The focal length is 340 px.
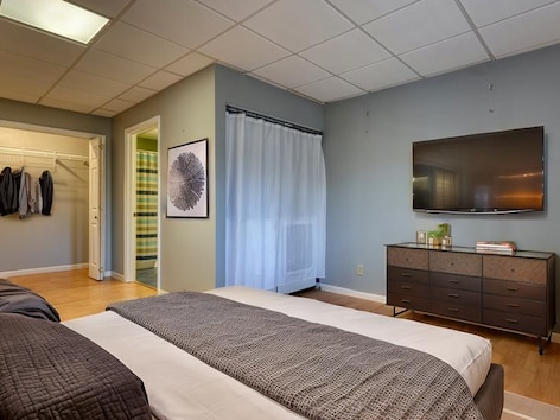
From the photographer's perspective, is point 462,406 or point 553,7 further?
point 553,7

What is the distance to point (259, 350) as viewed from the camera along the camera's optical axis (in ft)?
4.06

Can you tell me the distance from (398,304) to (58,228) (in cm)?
569

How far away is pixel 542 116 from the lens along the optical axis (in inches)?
115

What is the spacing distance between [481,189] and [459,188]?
19 centimetres

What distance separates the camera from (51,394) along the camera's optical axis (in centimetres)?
73

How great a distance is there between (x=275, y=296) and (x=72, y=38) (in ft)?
8.86

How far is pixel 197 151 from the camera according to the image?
361 centimetres

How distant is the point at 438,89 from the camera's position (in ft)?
11.6

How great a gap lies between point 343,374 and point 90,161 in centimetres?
550

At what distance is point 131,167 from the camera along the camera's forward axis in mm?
4977

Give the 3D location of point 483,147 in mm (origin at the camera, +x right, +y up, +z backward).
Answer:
(1933, 591, -3167)

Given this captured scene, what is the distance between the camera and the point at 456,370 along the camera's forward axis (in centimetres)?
115

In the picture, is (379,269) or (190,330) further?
(379,269)

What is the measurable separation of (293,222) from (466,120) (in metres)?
2.18

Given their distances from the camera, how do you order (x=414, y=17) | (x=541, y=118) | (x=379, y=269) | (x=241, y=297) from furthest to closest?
1. (x=379, y=269)
2. (x=541, y=118)
3. (x=414, y=17)
4. (x=241, y=297)

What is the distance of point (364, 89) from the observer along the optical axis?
3.98m

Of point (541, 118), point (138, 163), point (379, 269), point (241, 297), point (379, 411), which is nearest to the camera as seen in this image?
point (379, 411)

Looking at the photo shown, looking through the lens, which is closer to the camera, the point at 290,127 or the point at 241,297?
the point at 241,297

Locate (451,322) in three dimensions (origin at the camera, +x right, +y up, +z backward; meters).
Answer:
(1.68, -1.10, -3.27)

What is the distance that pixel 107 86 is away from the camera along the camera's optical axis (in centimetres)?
393

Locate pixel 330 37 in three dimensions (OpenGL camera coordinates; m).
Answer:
(0.42, 1.43, -2.79)

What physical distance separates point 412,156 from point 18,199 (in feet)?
19.3
